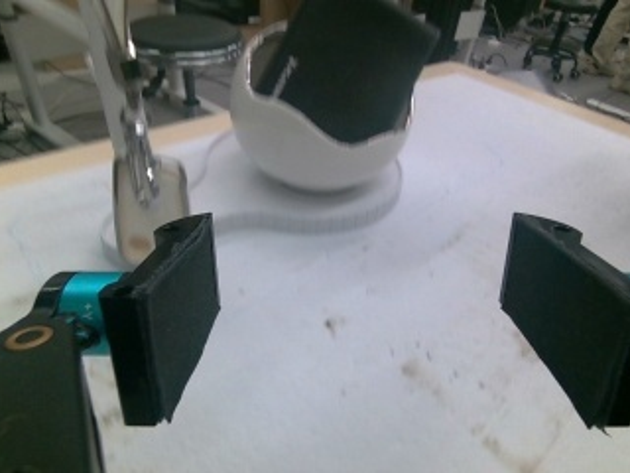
<question>Is pixel 105,156 at less than 80 cm from the camera?</question>
<answer>Yes.</answer>
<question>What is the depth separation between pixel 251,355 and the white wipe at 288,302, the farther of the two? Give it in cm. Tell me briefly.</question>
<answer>No white wipe in view, so I can't say.</answer>
<question>Find a bowl and give the pixel.</question>
<answer>319,156</answer>
